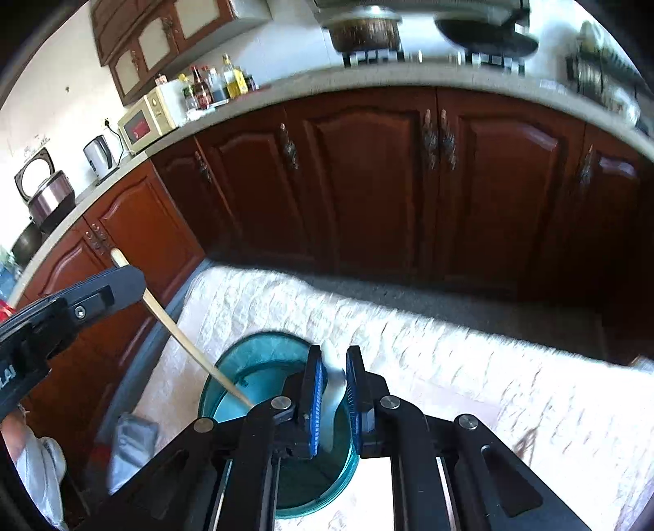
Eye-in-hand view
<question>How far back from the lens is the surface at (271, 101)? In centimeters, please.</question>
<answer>53.2 cm.</answer>
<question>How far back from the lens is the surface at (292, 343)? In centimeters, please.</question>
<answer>16.3 cm.</answer>
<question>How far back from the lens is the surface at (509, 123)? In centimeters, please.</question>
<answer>36.8 cm.</answer>
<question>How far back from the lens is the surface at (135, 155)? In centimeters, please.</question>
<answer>102.9 cm.</answer>
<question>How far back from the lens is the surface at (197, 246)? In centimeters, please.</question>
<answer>126.2 cm.</answer>
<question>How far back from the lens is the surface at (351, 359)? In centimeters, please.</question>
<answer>11.4 cm.</answer>
